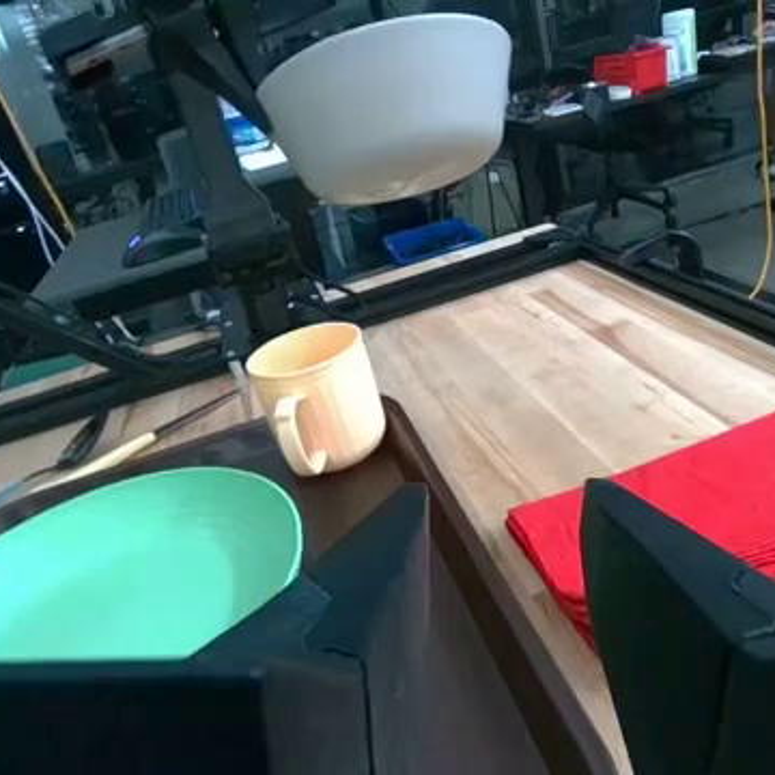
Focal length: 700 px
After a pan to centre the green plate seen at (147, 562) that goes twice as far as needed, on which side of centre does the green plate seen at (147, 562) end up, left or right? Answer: Right
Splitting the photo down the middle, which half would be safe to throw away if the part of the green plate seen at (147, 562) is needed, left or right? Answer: Right
